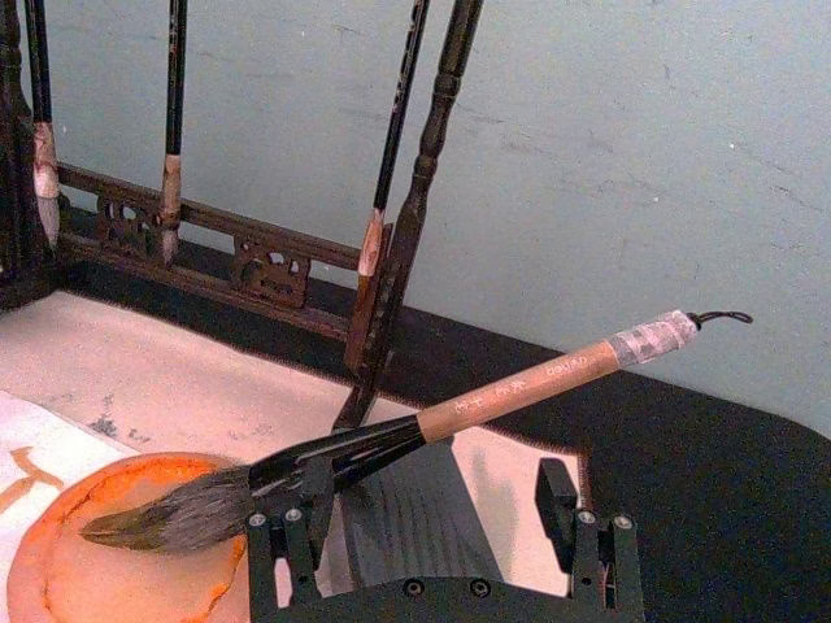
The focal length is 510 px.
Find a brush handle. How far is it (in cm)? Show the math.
Pixel: (670, 331)
Opposite edges: (420, 429), (692, 322)
Apparent span = sqrt((692 - 420)**2 + (429 - 322)**2) = 292 px
Real span ~ 11.3 cm
Depth = focal length * real span / apparent span = 510 * 11.3 / 292 = 19.7 cm
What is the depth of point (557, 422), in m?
0.372
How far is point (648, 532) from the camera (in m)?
0.295
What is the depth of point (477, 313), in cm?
48.3
